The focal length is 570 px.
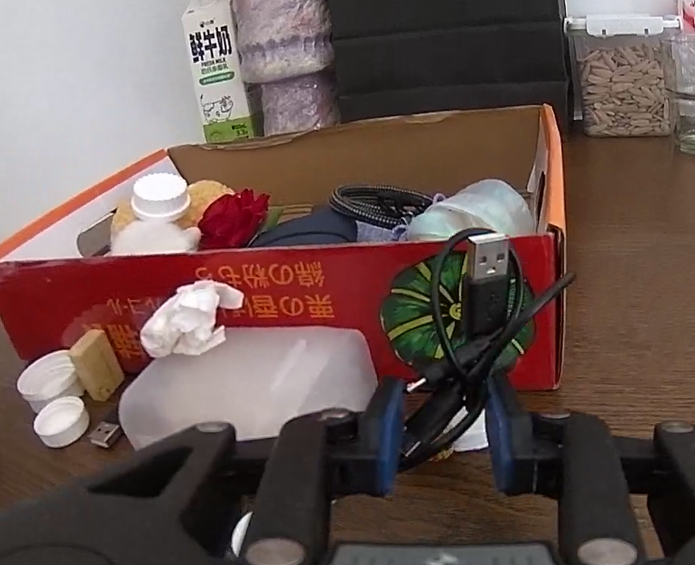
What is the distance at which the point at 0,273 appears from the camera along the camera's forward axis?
288mm

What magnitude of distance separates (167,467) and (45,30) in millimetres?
1139

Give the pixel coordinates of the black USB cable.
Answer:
(481, 314)

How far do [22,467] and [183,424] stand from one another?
121mm

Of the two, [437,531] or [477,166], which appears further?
[477,166]

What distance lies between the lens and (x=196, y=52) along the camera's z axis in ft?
2.26

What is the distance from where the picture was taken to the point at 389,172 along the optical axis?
0.43 m

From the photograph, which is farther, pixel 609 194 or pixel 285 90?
pixel 285 90

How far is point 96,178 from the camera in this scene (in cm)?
102.9

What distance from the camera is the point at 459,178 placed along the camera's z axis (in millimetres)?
414

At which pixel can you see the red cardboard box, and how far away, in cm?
[292,307], 22.9 cm

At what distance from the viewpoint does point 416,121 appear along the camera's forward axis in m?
0.40

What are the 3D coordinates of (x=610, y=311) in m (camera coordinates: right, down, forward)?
(0.129, 0.016, 0.258)

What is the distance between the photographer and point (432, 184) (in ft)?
1.38

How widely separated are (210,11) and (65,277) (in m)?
0.53

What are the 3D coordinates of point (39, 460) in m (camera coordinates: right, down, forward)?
(-0.154, 0.087, 0.239)

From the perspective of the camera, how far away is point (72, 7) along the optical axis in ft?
2.86

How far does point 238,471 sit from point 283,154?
1.261ft

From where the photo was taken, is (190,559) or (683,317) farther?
(683,317)
